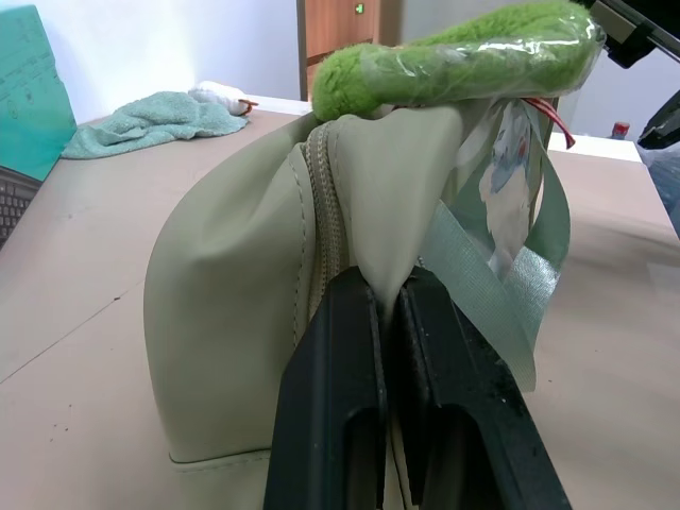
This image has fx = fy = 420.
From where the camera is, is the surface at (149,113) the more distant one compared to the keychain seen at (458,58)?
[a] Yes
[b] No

a

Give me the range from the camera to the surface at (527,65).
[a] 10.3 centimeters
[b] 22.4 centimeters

a

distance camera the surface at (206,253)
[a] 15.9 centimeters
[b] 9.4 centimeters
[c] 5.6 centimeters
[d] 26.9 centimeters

b

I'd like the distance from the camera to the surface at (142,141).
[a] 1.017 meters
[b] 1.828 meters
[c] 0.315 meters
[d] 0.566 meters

d

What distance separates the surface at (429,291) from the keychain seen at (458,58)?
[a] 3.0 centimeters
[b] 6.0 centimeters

b

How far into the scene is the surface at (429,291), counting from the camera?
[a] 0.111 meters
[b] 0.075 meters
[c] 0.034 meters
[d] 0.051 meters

b

